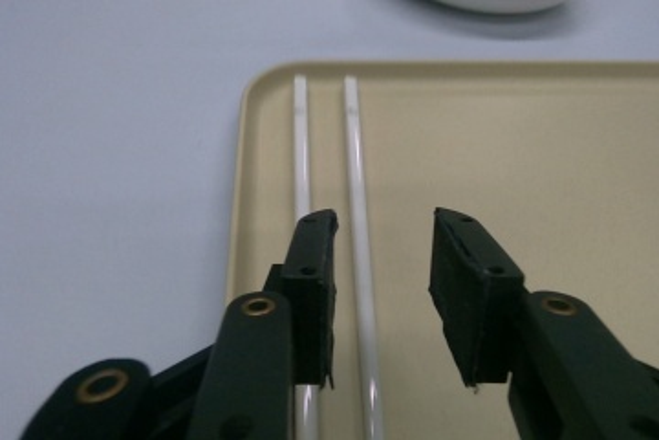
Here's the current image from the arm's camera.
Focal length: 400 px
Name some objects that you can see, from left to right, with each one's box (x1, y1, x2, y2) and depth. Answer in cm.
white plastic rod: [293, 75, 319, 440], 12.5 cm
white plastic rod: [344, 75, 384, 440], 13.0 cm

